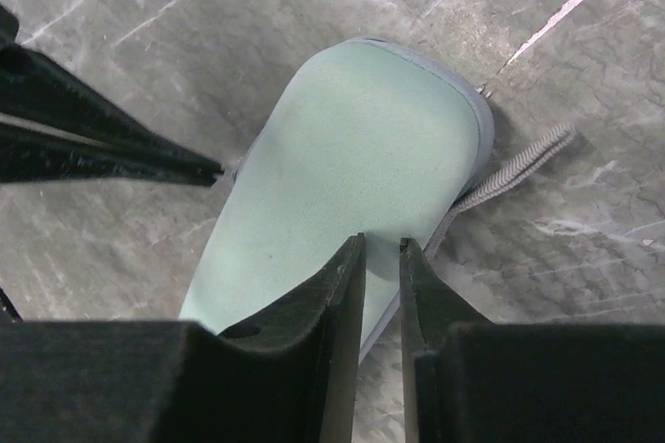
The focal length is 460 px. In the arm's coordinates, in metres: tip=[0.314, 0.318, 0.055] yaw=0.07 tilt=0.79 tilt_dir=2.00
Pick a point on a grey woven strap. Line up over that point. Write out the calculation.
Grey woven strap: pixel (520, 164)
Going straight down, the gripper lands at: (385, 243)
Gap right in the picture ~ 0.039 m
Gap up in the picture ~ 0.024 m
Picture right, in the arm's axes = (cos(yaw), sin(yaw)) = (cos(0.07), sin(0.07)) = (0.998, 0.070)
Picture up, in the arm's axes = (-sin(yaw), cos(yaw)) = (-0.070, 0.998)
Move = gap right * picture right + gap up * picture up = 0.039 * (0.998, 0.070) + 0.024 * (-0.070, 0.998) = (0.037, 0.027) m
Goal = tip + move = (0.314, 0.318) + (0.037, 0.027) = (0.351, 0.345) m
Length of the move = sqrt(0.037**2 + 0.027**2) = 0.046 m
Lined up already (within 0.02 m)? 0.046 >= 0.02, so no
